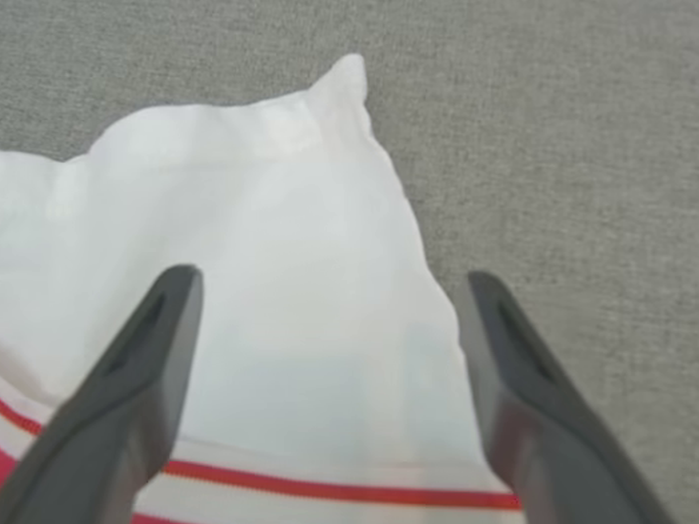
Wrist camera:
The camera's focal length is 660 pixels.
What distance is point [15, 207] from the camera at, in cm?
17.9 cm, roughly.
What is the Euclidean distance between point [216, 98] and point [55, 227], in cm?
Somewhere around 6.1 cm.
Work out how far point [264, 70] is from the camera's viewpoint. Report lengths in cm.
Roughly 20.1 cm from the viewpoint.
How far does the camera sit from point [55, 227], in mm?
178 mm or so.
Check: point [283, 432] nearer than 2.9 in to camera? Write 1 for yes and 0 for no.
0
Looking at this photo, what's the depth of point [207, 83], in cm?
Looks like 19.9 cm.
